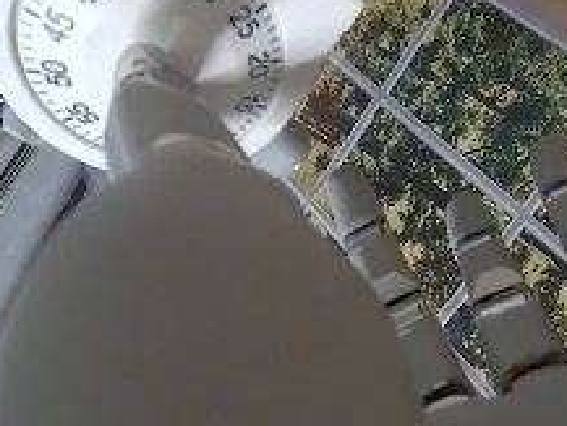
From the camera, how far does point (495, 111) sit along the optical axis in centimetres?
53.2

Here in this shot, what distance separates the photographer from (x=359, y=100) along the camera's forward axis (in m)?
0.631

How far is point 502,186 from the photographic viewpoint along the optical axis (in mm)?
511

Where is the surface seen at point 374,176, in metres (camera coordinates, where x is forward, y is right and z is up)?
(0.597, 0.098, 0.034)

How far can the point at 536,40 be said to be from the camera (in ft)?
1.713

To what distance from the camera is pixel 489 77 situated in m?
0.543

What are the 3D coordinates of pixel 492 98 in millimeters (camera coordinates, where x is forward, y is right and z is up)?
(537, 201, 101)

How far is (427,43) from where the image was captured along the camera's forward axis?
1.947ft

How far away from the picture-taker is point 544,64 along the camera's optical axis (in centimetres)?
51.3

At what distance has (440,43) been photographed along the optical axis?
0.584m

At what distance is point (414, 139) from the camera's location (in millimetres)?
577

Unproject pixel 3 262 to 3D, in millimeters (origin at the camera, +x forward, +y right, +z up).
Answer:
(1003, -428, -77)
